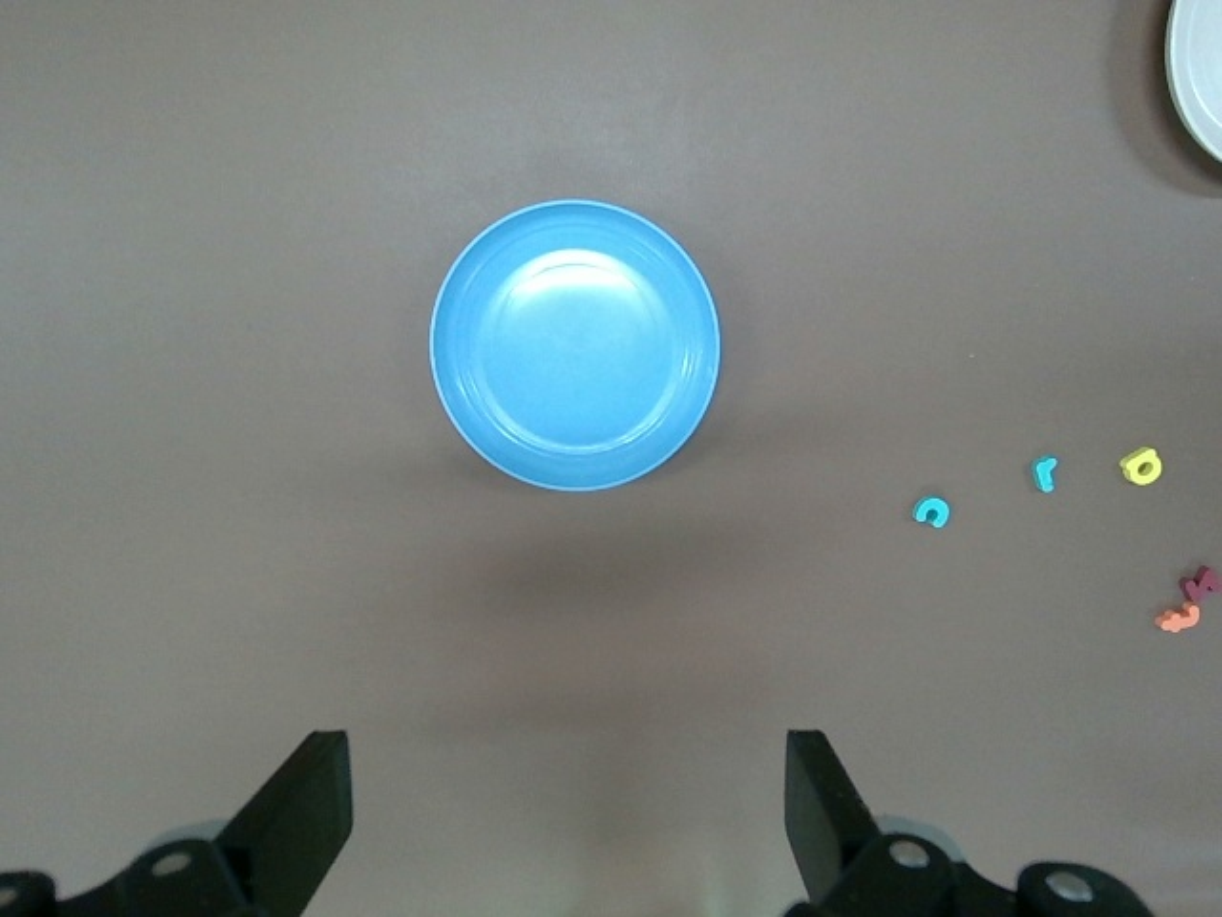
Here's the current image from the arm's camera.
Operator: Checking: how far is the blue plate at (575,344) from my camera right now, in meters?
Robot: 0.523 m.
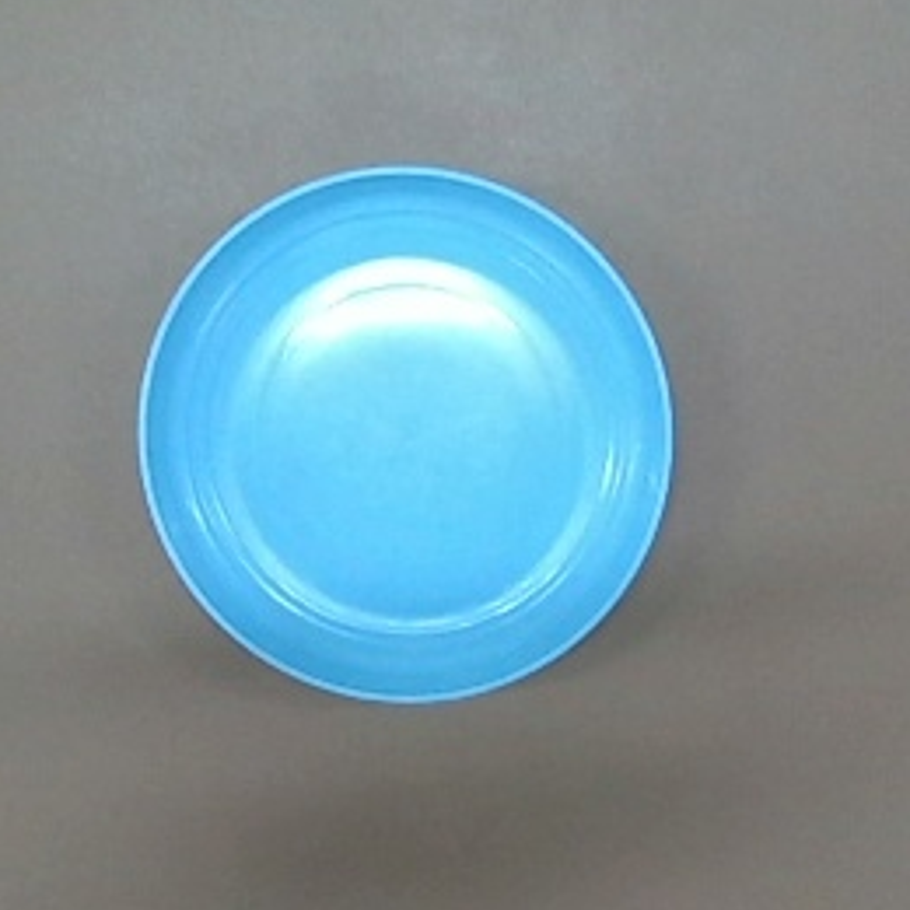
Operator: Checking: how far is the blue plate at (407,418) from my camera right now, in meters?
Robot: 0.519 m.
